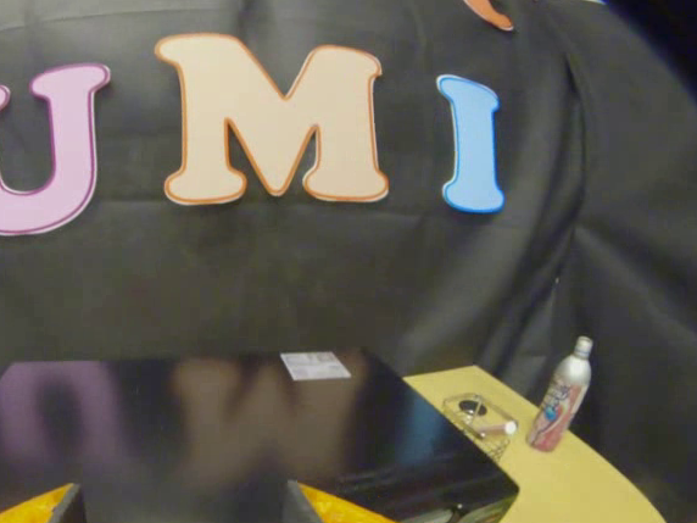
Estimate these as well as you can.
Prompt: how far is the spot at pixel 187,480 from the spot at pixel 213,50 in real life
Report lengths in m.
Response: 0.627 m.

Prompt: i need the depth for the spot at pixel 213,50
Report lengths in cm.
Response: 51.7 cm.

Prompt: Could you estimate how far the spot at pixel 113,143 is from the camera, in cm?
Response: 48.2 cm.

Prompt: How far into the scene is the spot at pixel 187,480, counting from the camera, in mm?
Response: 160 mm.

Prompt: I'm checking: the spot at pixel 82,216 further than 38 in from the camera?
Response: No.

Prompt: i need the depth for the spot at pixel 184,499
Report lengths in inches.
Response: 5.8 in.

